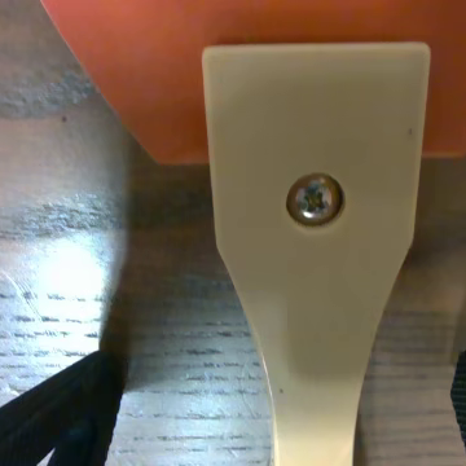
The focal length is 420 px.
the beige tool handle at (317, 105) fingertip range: 6 centimetres
